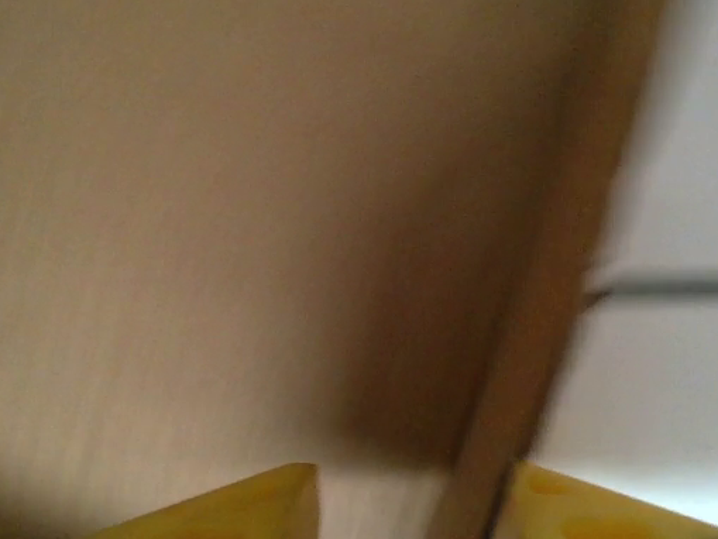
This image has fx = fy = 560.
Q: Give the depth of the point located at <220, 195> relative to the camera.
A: approximately 12 cm
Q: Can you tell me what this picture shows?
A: It is a blurry close-up of a plain brown surface with a darker raised edge, a pale area with a grey line beyond it, and two yellow gripper fingers at the bottom.
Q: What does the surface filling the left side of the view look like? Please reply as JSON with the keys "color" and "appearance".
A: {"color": "brown", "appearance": "plain and blurry, with a dark shadow"}
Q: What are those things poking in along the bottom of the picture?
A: They look like the two yellow fingers of the gripper.
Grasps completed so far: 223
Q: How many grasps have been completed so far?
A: So far, 223 grasps have been completed.
